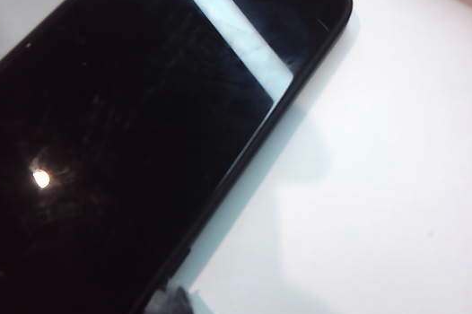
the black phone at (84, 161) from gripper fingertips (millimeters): 44
